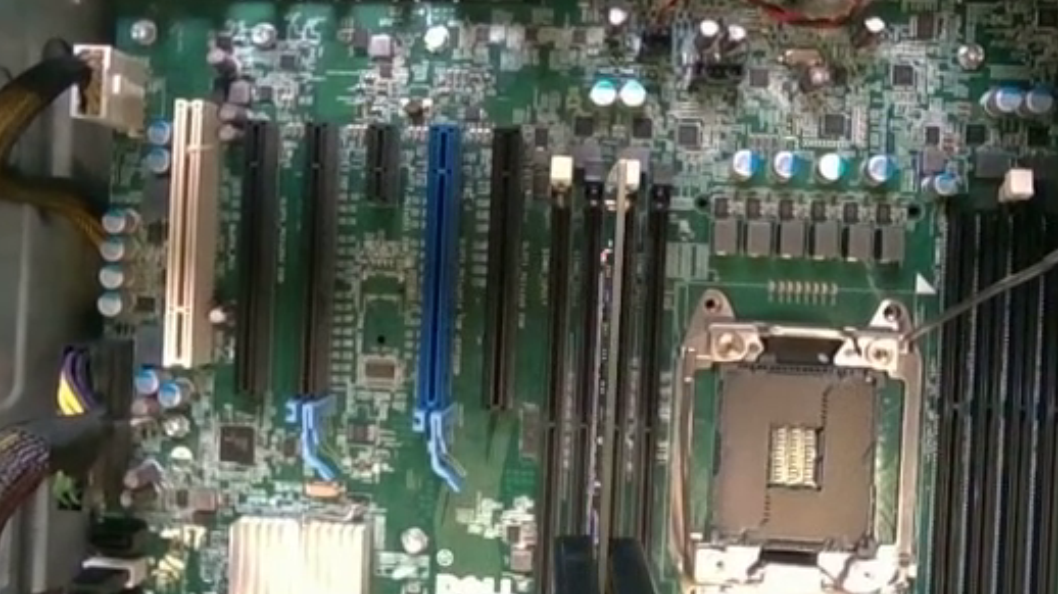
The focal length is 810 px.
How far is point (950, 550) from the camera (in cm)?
25.1
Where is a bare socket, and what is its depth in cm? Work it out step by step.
Pixel: (791, 456)
Opposite edges: (669, 459), (916, 469)
Size in the image = sqrt((916 - 669)^2 + (469 - 459)^2) = 247 px
Actual size: about 7.8 cm
Depth = focal length * actual size / size in the image = 810 * 7.8 / 247 = 25.6 cm
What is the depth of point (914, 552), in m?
0.25
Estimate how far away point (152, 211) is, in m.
0.27
